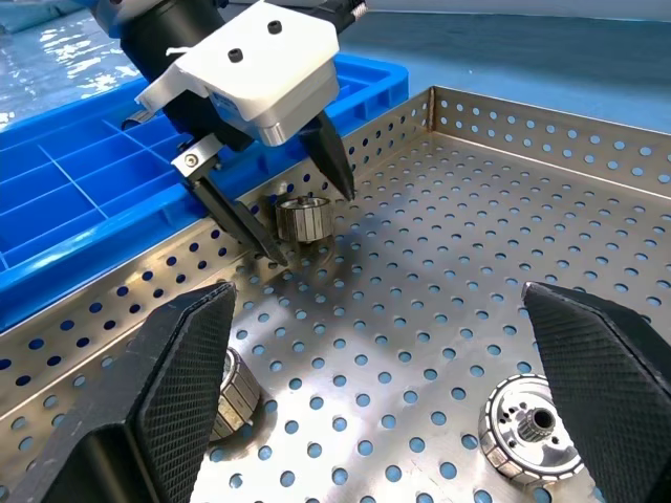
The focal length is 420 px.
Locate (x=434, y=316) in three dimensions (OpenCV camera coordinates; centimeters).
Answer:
(5.5, 3.5, 21.8)

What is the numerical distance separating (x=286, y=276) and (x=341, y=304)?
0.044 m

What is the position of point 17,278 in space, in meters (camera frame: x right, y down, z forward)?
(-0.153, 0.014, 0.200)

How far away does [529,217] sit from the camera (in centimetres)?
26.6

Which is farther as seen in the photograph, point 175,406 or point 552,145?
point 552,145

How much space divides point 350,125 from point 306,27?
19.0 centimetres

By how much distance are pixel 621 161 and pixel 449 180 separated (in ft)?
0.368

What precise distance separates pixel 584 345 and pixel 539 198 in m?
0.230

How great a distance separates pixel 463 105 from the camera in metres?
0.335

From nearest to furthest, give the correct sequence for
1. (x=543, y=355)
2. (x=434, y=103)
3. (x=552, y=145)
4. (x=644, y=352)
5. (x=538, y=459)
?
(x=644, y=352) → (x=543, y=355) → (x=538, y=459) → (x=552, y=145) → (x=434, y=103)

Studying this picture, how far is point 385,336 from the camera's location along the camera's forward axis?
213 mm

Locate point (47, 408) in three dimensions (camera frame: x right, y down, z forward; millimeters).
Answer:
(-141, 79, 205)

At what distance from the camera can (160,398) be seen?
0.207 ft

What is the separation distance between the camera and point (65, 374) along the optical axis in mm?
219

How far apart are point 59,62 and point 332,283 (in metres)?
0.864

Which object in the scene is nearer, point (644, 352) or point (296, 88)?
point (644, 352)

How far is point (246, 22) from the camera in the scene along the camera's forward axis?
16.5 cm

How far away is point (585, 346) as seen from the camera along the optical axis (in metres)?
0.078

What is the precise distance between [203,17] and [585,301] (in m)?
0.203

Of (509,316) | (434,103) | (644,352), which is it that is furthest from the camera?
(434,103)

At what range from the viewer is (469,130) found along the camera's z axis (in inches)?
13.52

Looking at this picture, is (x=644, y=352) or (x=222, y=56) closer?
(x=644, y=352)

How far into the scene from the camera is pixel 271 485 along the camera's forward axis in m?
0.167
